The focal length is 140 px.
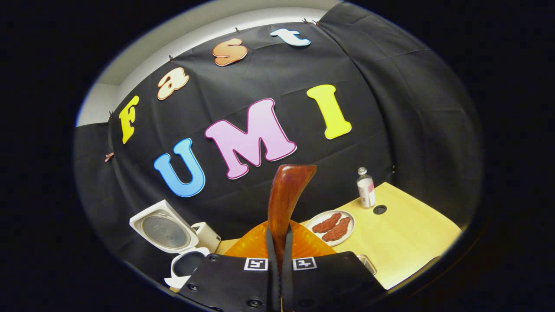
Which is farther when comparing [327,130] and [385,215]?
[327,130]

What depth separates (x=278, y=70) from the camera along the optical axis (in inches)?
21.72

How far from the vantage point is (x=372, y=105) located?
602 mm

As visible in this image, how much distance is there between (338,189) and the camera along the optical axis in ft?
2.19

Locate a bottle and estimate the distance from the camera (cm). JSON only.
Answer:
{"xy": [366, 189], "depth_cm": 40.9}

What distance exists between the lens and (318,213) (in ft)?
2.24

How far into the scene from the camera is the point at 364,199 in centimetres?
43.4

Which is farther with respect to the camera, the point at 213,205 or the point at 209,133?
the point at 213,205

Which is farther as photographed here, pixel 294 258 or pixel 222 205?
pixel 222 205

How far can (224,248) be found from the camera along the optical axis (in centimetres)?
53.7

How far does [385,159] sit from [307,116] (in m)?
0.57

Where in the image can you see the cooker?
(171,227)

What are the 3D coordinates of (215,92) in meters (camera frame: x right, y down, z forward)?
(-0.307, -0.367, 0.549)

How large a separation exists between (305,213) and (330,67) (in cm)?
91.6

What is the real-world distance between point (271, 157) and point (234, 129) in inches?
8.84

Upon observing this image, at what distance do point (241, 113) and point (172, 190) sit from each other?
24.51 inches

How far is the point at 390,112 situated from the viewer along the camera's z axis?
1.791 ft

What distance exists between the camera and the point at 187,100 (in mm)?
542

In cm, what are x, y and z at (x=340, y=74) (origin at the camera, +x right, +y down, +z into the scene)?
(34.1, -53.1, 56.5)
